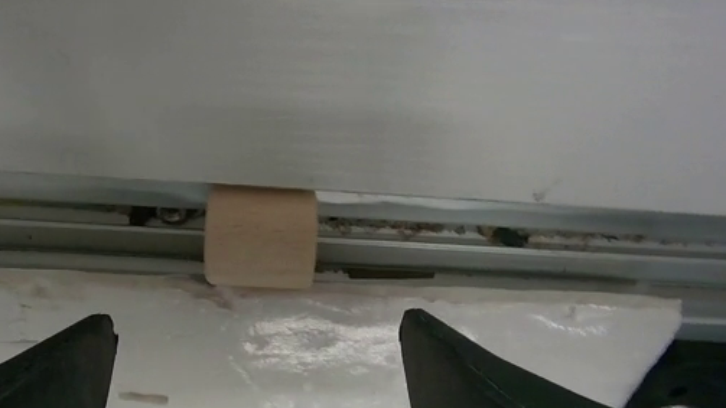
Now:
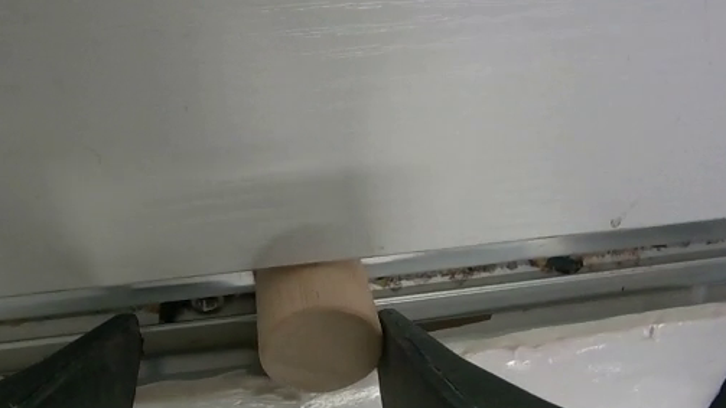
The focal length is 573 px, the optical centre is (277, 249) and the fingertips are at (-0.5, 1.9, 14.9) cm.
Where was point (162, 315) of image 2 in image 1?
[132, 218]
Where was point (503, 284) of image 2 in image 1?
[448, 245]
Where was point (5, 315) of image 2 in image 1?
out of view
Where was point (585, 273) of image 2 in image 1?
[529, 249]
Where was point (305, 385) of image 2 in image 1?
[241, 298]
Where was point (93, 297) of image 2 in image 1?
[70, 188]
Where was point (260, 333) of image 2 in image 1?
[207, 248]
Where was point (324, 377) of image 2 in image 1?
[262, 295]
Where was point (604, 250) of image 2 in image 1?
[553, 230]
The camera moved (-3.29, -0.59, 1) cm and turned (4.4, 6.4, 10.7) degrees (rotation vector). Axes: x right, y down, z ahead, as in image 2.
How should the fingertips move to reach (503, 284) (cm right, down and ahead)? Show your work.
Match in image 1: (448, 245)
Lens distortion: small
Corrected for the turn = (448, 245) rotated by (-4.4, -6.4, -10.7) degrees = (381, 263)
Disparity in x = 381 - 503 = -122 px
Pixels from centre = 381 - 277 = 104 px
Depth = (focal length · move right - pixels from centre · move ahead) / disparity = (573 · (-3.29) - 104 · 1) / (-122) = (-1885.17 - 104) / (-122) = -1989.17 / (-122) = 16.3 cm
Right of the camera = (x - centre x) · depth / focal length = (503 - 277) · 16.3 / 573 = 6.4 cm
Down from the camera = (y - centre y) · depth / focal length = (284 - 249) · 16.3 / 573 = 1.0 cm
From the fingertips = (right, down, depth) - fingertips = (6.4, 1.0, 16.3) - (-0.5, 1.9, 14.9) = (6.9, -0.9, 1.4) cm
Between the fingers? no
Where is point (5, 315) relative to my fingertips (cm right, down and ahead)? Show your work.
Match in image 1: out of view, so can't triangulate
Estimated depth ≈ 13.2 cm
Right of the camera = (x - centre x) · depth / focal length = (5 - 277) · 13.2 / 573 = -6.3 cm
Down from the camera = (y - centre y) · depth / focal length = (315 - 249) · 13.2 / 573 = 1.5 cm
From the fingertips = (right, down, depth) - fingertips = (-6.3, 1.5, 13.2) - (-0.5, 1.9, 14.9) = (-5.8, -0.4, -1.7) cm
Between the fingers? no
